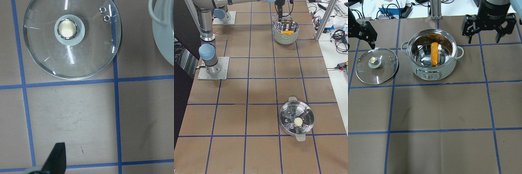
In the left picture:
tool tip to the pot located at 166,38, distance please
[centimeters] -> Something like 26.6 cm.
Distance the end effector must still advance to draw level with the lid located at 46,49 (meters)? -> About 0.305 m.
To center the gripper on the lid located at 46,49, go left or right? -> The answer is left.
